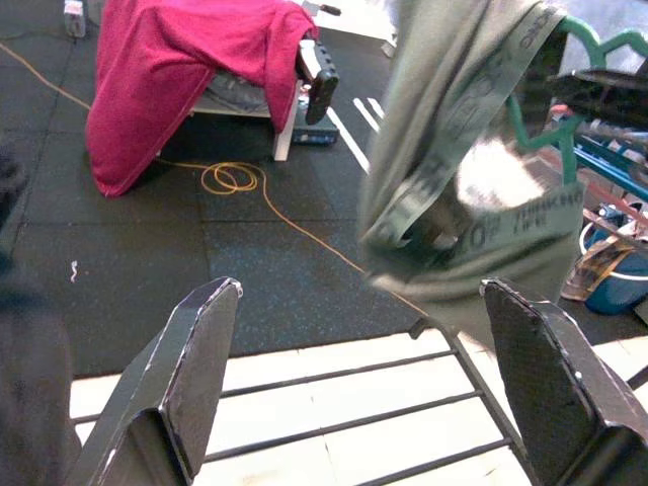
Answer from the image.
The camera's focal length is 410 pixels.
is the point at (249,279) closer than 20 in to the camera No
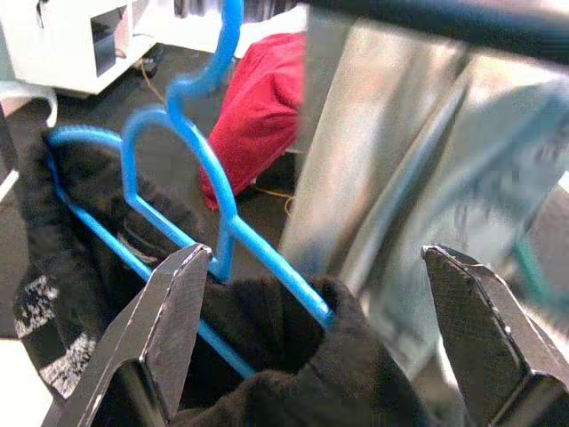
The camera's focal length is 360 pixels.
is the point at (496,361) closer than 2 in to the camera No
